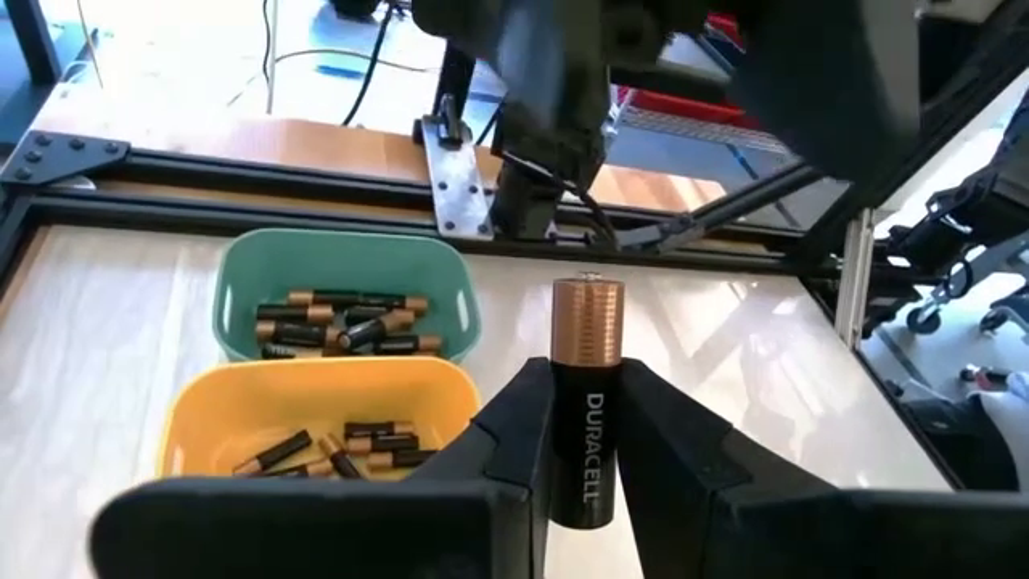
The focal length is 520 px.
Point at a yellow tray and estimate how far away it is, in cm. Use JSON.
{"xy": [251, 401], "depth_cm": 29.1}
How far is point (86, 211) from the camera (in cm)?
35.7
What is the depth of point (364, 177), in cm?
47.0
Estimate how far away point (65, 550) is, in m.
0.245
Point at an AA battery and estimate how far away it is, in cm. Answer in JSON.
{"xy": [269, 457], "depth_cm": 29.2}
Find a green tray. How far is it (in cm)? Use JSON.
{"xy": [280, 259], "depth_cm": 35.0}
